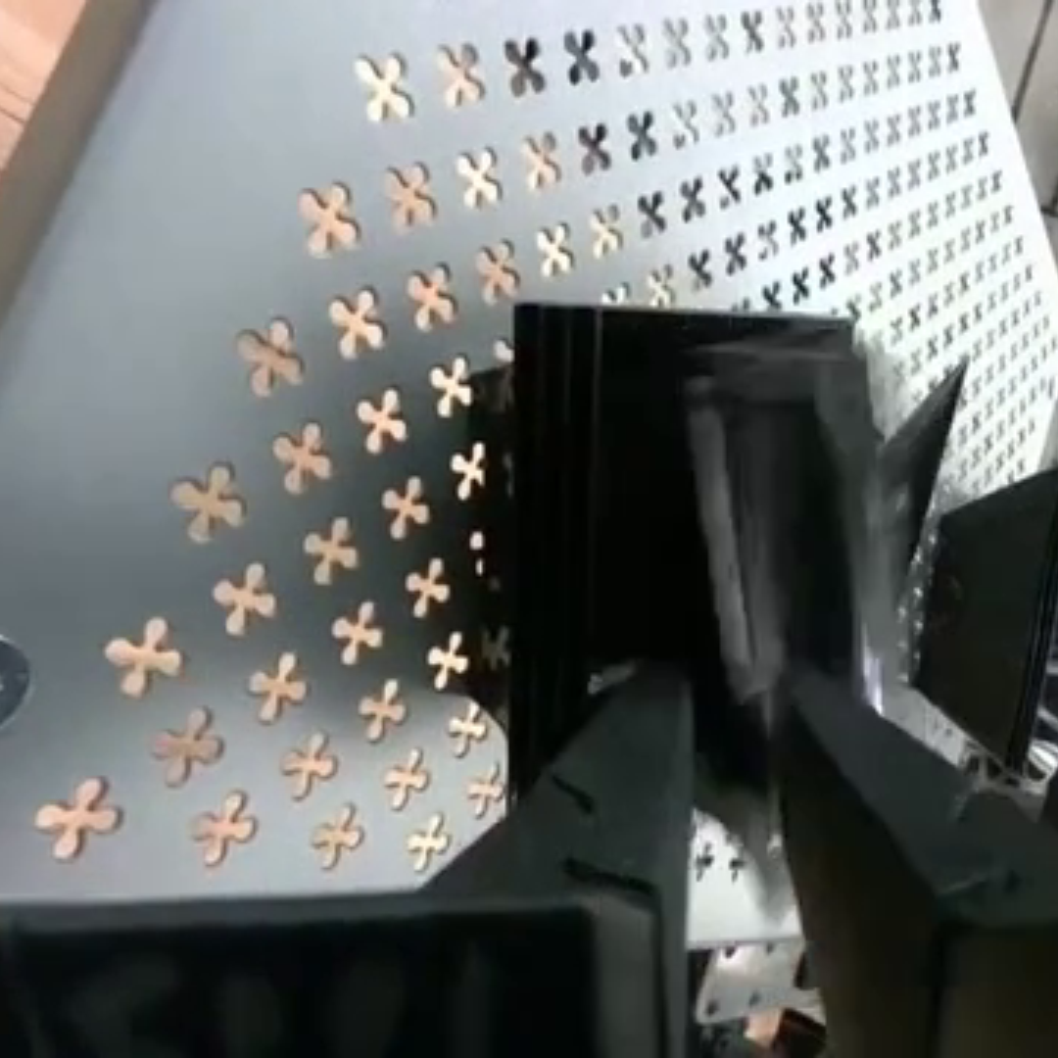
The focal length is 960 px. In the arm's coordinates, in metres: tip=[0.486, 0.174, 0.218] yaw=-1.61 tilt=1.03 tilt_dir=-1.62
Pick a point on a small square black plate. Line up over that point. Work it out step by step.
Small square black plate: at (680, 442)
Spot straight below the gripper: (482, 627)
Error right in the image ≈ 0.008 m
Error up in the image ≈ 0.027 m
Image right, in the arm's axes = (cos(yaw), sin(yaw)) = (cos(-1.61), sin(-1.61)) = (-0.039, -0.999)
Image up, in the arm's axes = (-sin(yaw), cos(yaw)) = (0.999, -0.039)
Move = error right × image right + error up × image up = 0.008 × (-0.039, -0.999) + 0.027 × (0.999, -0.039) = (0.027, -0.009) m
New position = tip + move = (0.486, 0.174) + (0.027, -0.009) = (0.513, 0.165) m
Length of the move = √(0.027² + (-0.009)²) = 0.028 m
Lined up before moving (within 0.02 m)? 0.028 ≥ 0.02, so no
